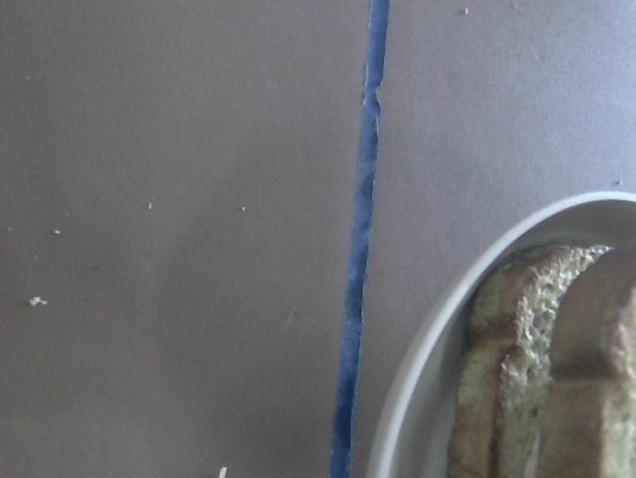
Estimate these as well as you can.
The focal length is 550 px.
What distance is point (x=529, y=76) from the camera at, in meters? It's about 0.288 meters away.
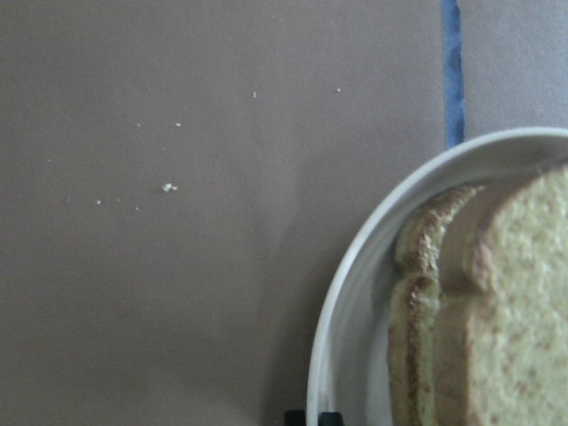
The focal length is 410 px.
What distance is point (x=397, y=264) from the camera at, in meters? It's about 0.169 meters away.
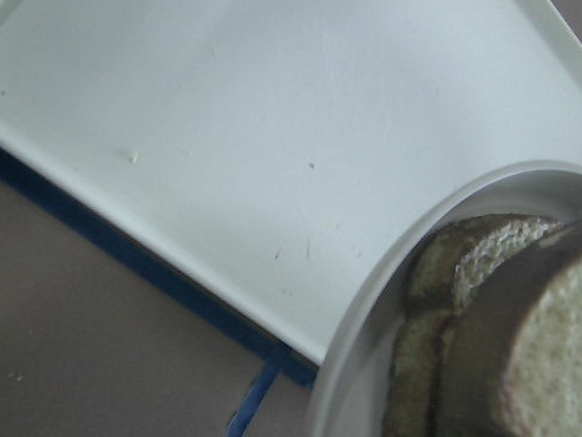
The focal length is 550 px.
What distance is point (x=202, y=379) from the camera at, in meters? It's about 0.256 meters away.
